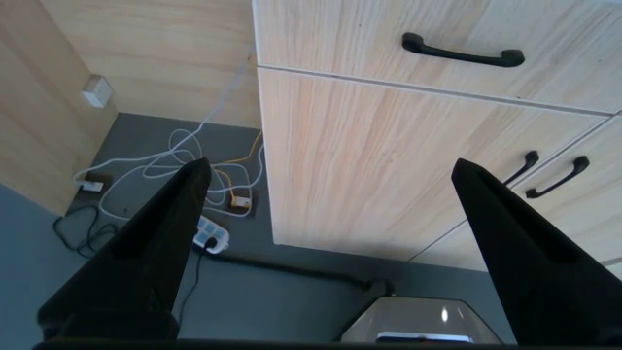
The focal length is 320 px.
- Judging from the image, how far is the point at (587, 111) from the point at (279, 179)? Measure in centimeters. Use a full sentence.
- Between the point at (587, 111) and the point at (279, 179), the distance is 49.0 centimeters.
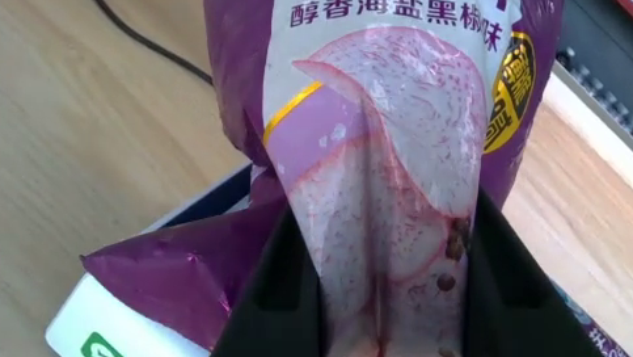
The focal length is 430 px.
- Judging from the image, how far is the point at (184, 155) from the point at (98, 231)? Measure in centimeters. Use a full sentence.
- Between the point at (184, 155) and the point at (98, 231), the distance is 9.3 centimeters.
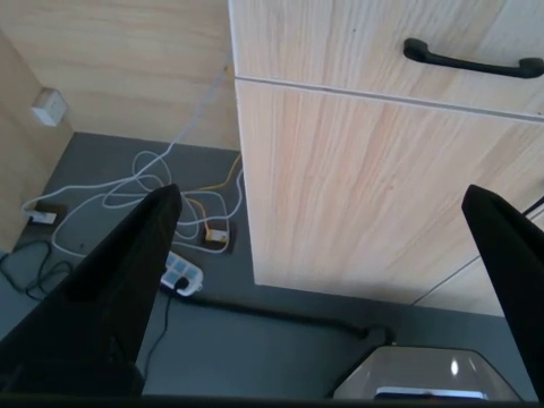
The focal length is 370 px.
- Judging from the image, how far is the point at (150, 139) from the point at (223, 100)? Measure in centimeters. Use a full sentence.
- Between the point at (150, 139) and the point at (223, 100), the distance is 34.3 centimeters.
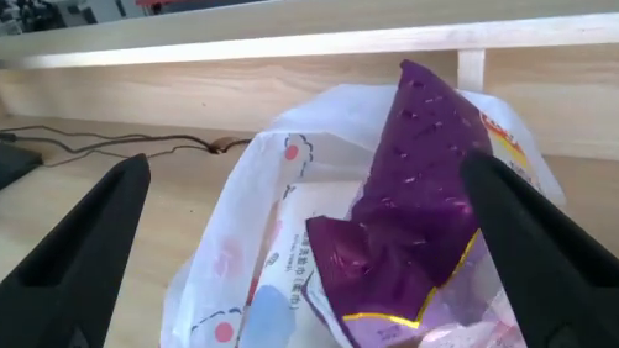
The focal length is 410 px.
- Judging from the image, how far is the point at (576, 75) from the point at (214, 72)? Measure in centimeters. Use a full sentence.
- Between the point at (576, 75) and the point at (214, 72), the distance is 45.8 centimeters.
